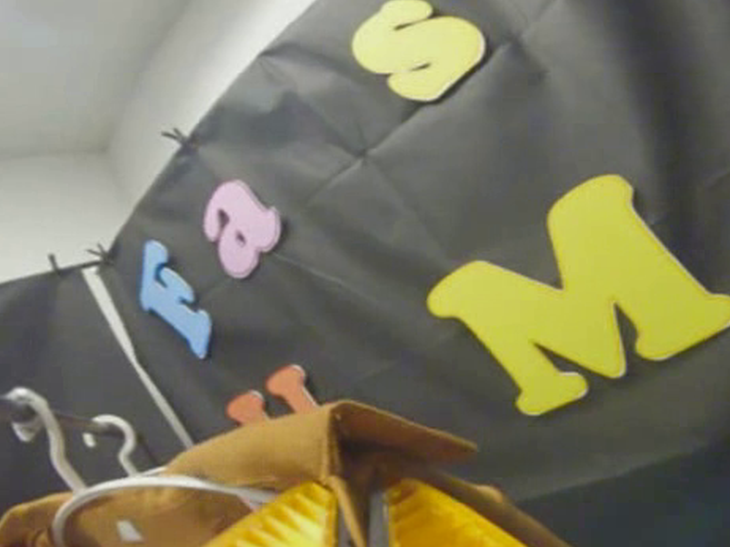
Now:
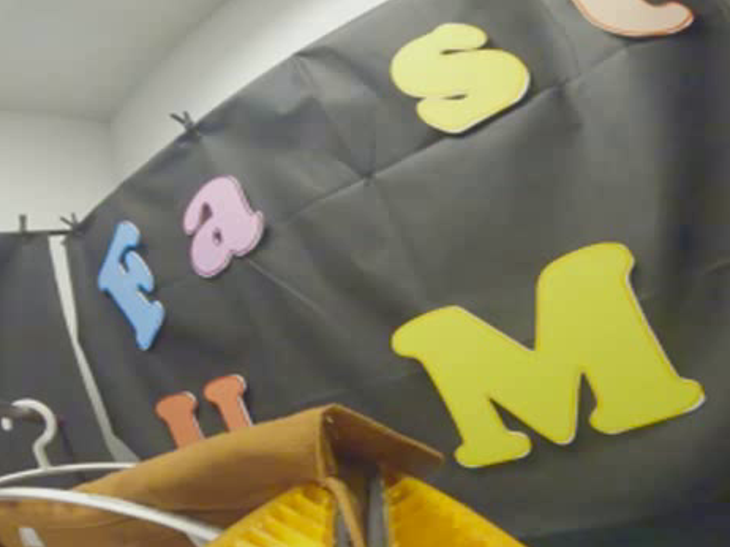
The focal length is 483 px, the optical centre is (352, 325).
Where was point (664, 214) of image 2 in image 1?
[648, 142]
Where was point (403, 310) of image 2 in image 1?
[431, 274]
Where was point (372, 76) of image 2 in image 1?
[337, 62]
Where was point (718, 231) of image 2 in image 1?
[703, 145]
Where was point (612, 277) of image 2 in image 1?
[616, 207]
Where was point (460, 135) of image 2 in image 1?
[436, 101]
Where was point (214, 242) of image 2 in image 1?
[238, 244]
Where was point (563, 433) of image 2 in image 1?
[614, 367]
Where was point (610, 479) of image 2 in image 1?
[673, 407]
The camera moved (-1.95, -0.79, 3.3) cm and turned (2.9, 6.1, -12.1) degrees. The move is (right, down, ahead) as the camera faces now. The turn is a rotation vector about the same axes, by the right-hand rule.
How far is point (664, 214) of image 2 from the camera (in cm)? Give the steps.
Match in image 1: (648, 142)
Lens distortion: too large to triangulate
Depth by eye ≈ 46.0 cm
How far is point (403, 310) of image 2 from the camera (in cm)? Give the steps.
Match in image 1: (431, 274)
Lens distortion: too large to triangulate
Depth by eye ≈ 69.7 cm
